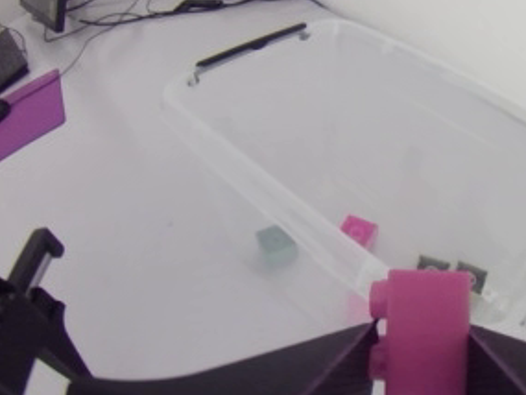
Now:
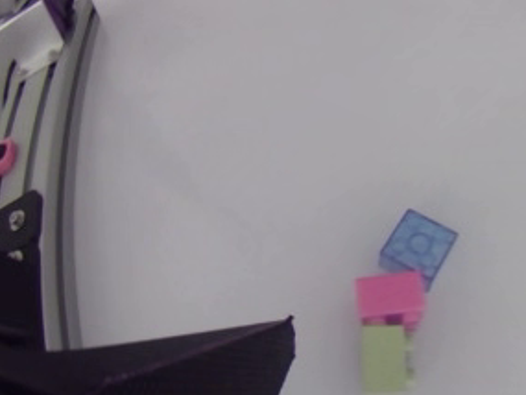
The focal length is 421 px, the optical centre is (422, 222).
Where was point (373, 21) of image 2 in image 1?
[75, 301]
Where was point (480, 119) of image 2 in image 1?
out of view
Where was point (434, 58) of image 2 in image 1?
[114, 339]
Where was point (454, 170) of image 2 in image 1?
out of view
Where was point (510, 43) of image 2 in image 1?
[177, 301]
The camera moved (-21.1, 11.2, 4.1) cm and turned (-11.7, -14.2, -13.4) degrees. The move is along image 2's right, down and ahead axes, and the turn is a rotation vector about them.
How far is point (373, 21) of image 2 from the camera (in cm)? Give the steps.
In image 1: (75, 301)
Lens distortion: too large to triangulate
Estimated depth: about 33.3 cm
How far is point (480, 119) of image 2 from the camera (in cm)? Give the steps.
In image 1: out of view, so can't triangulate
Estimated depth: about 29.0 cm
